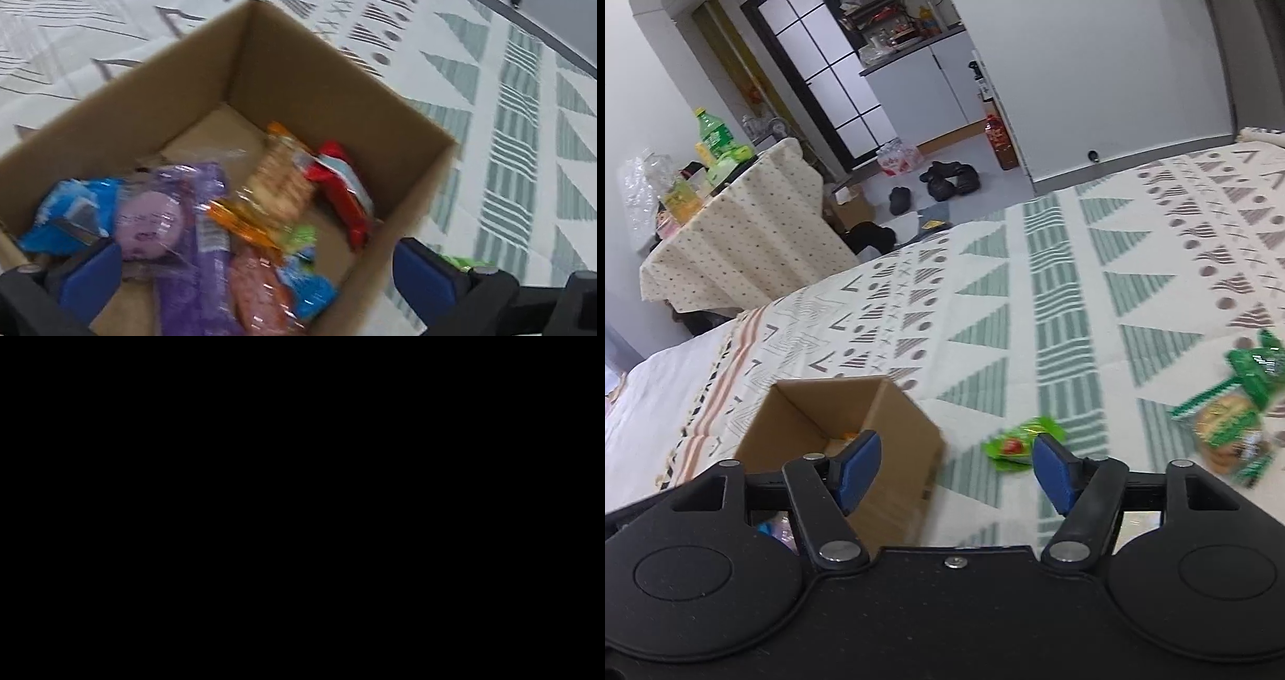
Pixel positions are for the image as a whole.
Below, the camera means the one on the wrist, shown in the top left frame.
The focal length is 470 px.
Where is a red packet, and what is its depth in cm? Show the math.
Location: (341, 183)
Edge pixels: (318, 154), (367, 233)
Apparent size = sqrt((367 - 318)^2 + (233 - 154)^2) = 93 px
Real size ≈ 5.9 cm
Depth = focal length * real size / apparent size = 470 * 5.9 / 93 = 29.8 cm
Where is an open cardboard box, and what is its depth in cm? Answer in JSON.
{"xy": [327, 84], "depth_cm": 27.8}
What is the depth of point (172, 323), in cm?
21.6
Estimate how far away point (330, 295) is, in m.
0.246
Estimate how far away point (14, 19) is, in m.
0.349
